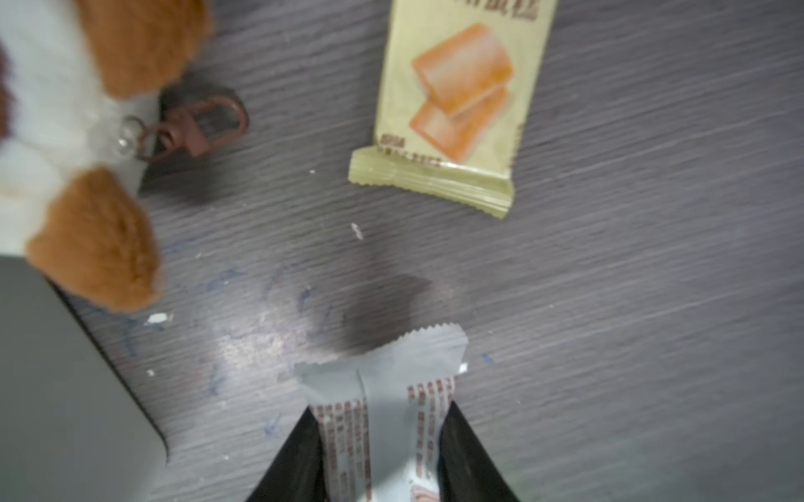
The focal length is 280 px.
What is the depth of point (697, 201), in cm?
11.0
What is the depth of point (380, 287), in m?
0.110
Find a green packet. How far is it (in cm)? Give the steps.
Position in the image: (465, 49)
Endpoints: (382, 76), (528, 109)
Size in pixels = sqrt((528 - 382)^2 + (109 - 76)^2) = 150 px
Physical size: about 4.4 cm
Depth = focal length * physical size / size in pixels = 280 * 4.4 / 150 = 8.2 cm
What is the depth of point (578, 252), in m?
0.112
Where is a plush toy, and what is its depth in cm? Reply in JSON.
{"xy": [90, 58], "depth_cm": 5.5}
